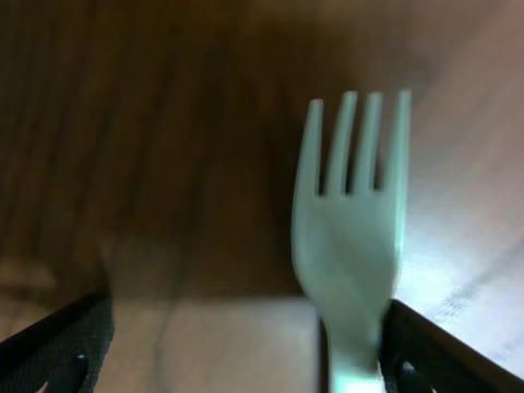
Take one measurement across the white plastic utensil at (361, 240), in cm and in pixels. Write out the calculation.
Real size ≈ 2.7 cm
Endpoints: (291, 236), (402, 243)
Apparent size = sqrt((402 - 291)^2 + (243 - 236)^2) = 111 px
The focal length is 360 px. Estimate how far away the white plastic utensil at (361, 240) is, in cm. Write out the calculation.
Depth = focal length * real size / apparent size = 360 * 2.7 / 111 = 8.8 cm
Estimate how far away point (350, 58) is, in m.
0.07
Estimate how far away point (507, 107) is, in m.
0.08
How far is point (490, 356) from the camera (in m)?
0.10
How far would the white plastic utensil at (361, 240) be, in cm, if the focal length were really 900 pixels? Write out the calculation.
Depth = focal length * real size / apparent size = 900 * 2.7 / 111 = 21.9 cm
